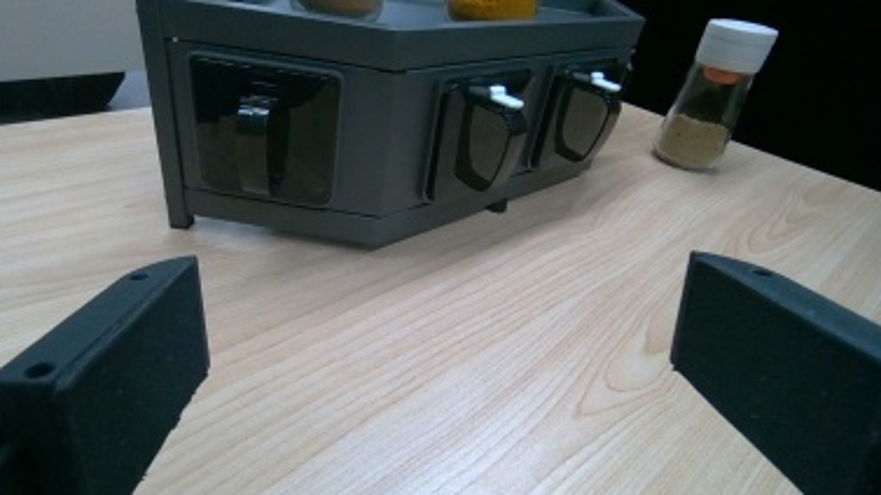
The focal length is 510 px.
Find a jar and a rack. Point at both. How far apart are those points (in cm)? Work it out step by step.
Jar: at (713, 94), depth ≈ 55.0 cm
Rack: at (393, 113), depth ≈ 31.9 cm
Offset in the image plane ≈ 36.2 cm
Depth offset = 55.0 − 31.9 = 23.1 cm
Distance = √(offset in the image plane² + depth offset²) = √(36.2² + 23.1²) = 42.9 cm
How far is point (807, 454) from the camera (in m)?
0.07
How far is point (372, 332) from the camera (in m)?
0.31
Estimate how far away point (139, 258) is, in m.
0.35
